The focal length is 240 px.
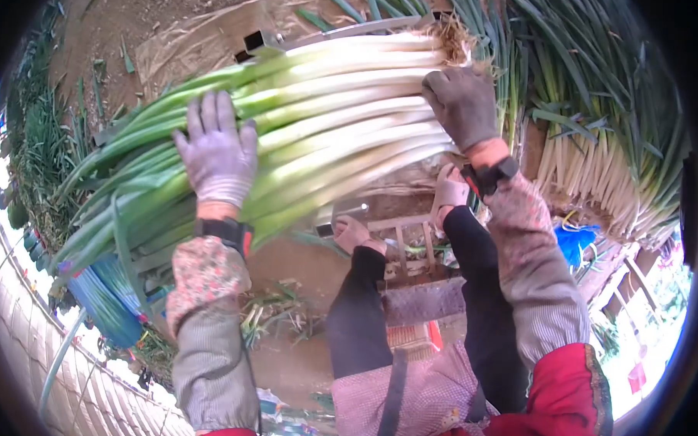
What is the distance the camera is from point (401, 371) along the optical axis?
1.387 ft

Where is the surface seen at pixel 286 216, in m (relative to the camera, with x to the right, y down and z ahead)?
(-0.100, -0.002, 0.366)

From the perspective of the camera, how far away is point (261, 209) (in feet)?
1.13

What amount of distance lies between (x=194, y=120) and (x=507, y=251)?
0.45 metres

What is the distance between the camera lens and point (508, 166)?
0.24 metres

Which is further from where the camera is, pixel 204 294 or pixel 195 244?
pixel 195 244

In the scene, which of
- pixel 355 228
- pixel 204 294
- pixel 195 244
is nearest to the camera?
pixel 204 294

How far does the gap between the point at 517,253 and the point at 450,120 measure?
0.625ft

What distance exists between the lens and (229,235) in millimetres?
249

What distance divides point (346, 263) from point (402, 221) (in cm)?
31.0

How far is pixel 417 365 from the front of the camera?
0.45 m

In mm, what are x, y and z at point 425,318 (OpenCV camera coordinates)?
(268, 348, 741)

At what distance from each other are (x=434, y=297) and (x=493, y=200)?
0.52 metres

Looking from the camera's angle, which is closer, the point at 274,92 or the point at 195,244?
the point at 195,244

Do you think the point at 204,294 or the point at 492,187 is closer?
the point at 204,294

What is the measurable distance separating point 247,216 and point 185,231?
114mm

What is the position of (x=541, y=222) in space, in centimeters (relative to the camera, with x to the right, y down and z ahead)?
(23.6, 0.7, 21.8)

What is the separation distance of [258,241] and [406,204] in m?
0.57

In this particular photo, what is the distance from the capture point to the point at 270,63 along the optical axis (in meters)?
0.28

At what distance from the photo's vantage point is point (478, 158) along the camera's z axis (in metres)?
0.26

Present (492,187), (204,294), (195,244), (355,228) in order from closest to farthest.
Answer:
(204,294) < (195,244) < (492,187) < (355,228)

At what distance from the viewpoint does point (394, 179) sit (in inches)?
29.58

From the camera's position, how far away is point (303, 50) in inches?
10.82
